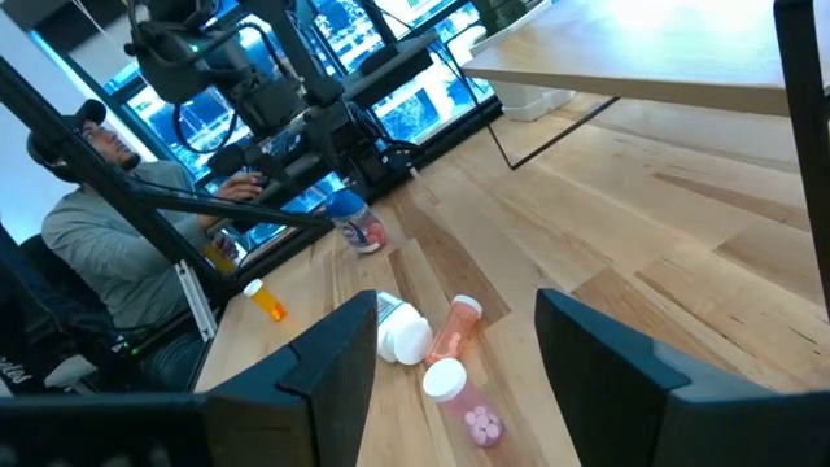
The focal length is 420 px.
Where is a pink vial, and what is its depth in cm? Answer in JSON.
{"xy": [459, 400], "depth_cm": 24.7}
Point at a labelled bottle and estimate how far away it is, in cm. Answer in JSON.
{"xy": [464, 309], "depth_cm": 35.6}
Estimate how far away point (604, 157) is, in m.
0.46
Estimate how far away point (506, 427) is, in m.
0.27
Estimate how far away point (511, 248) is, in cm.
42.3
